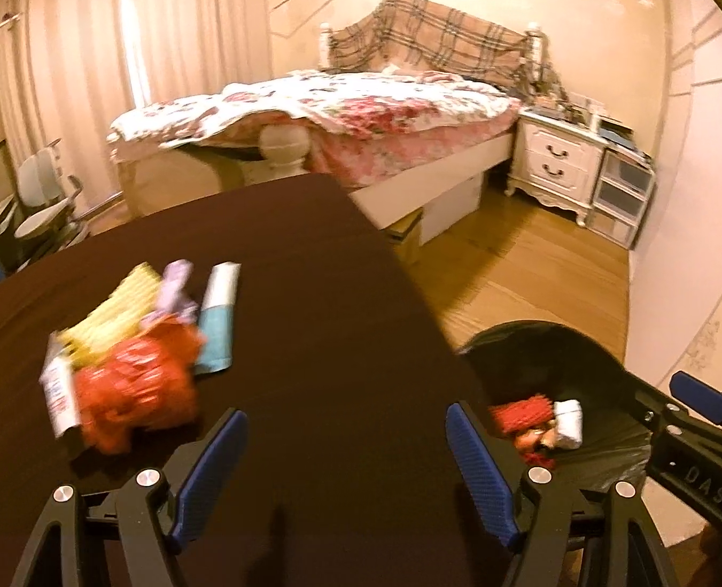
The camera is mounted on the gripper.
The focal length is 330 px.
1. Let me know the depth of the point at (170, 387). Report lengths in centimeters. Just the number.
13.3
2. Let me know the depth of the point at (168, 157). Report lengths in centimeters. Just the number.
94.4
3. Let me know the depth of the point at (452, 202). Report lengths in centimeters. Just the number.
137.0
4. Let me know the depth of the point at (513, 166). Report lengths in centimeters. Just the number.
169.0
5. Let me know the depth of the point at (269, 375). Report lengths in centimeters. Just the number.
17.2
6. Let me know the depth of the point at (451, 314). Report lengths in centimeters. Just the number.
104.9
